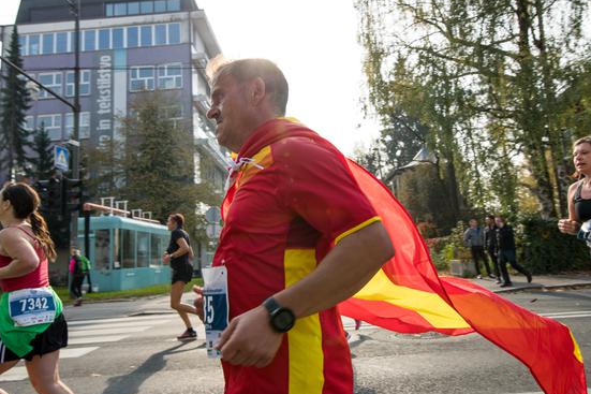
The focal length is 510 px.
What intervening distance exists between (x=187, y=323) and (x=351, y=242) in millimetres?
6855

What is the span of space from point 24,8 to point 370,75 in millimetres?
41595

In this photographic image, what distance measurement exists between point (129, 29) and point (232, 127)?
46.8 meters

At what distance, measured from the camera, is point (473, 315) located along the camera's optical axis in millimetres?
2205

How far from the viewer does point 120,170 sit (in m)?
36.0

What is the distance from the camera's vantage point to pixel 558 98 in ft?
51.7

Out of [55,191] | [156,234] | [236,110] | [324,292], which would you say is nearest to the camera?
[324,292]

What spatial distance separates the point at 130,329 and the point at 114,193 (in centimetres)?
2780

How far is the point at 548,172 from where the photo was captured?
57.0 ft

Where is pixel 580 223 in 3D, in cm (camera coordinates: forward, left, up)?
(398, -225, -21)

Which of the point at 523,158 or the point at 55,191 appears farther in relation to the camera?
the point at 523,158

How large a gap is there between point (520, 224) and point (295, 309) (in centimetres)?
1760

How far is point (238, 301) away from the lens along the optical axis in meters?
1.54

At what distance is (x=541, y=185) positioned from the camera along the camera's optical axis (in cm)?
1837

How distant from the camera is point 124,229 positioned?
22.0 meters

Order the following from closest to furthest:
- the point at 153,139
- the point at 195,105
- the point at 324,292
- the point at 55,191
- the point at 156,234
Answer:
1. the point at 324,292
2. the point at 55,191
3. the point at 156,234
4. the point at 153,139
5. the point at 195,105

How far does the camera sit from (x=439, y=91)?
17441 millimetres

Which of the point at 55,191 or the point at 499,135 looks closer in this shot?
the point at 55,191

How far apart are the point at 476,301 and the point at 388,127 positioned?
65.7ft

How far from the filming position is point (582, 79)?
15530 mm

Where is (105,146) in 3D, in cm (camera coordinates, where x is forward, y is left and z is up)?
(3671, 1379, 366)

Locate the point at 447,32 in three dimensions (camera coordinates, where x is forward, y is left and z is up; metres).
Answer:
(17.63, -5.31, 5.72)

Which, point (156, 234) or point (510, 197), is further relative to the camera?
point (156, 234)
